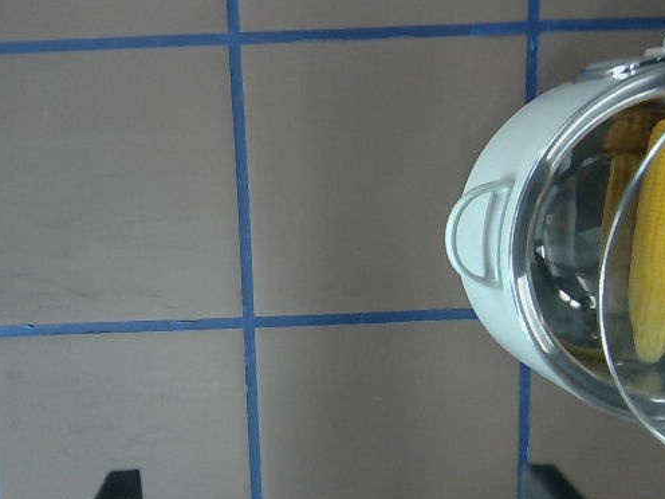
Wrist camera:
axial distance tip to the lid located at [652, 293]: 29.4cm
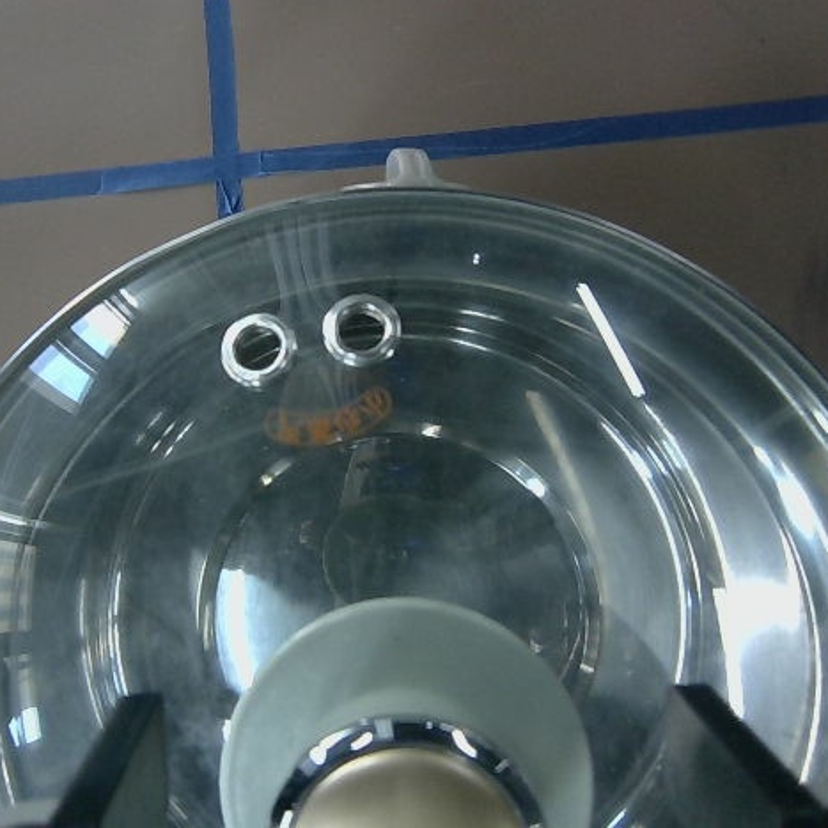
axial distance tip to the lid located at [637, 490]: 8.6cm
